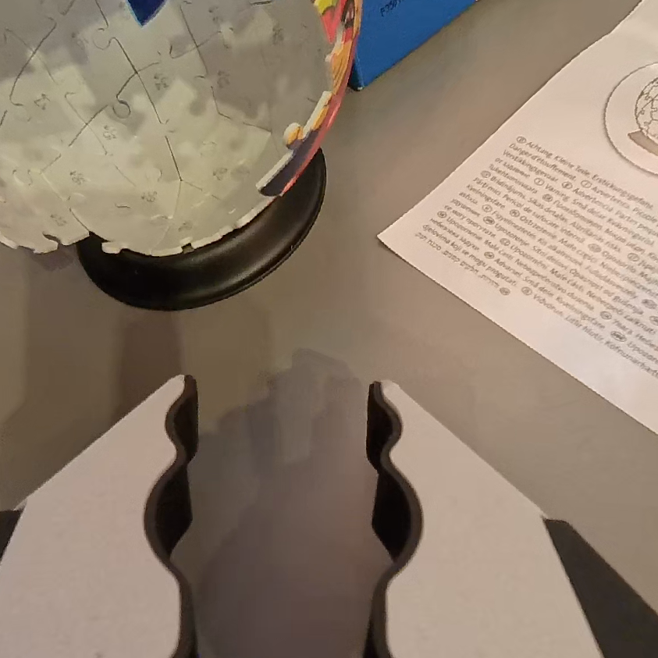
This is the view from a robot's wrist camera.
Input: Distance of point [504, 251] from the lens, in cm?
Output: 19.4
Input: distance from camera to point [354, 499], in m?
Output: 0.159
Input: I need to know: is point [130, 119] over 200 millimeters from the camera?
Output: Nope
